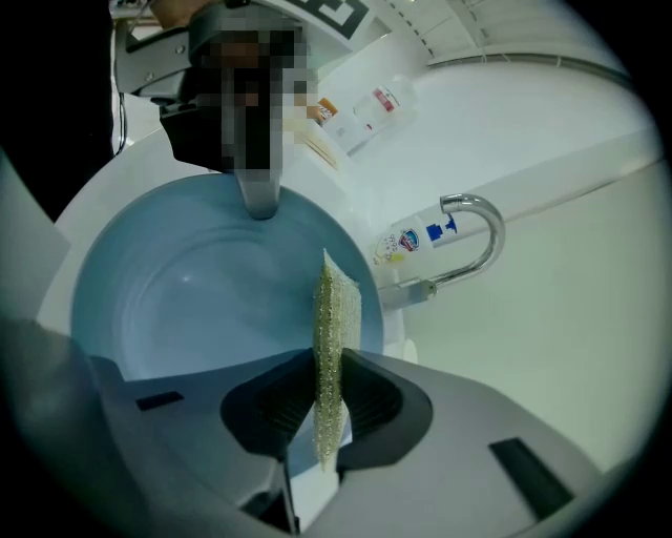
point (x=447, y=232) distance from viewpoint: 259 mm
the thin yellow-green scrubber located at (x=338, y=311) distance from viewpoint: 96 mm
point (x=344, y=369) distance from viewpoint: 90 mm
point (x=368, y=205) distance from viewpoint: 497 mm
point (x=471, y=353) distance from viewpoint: 289 mm
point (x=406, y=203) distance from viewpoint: 458 mm
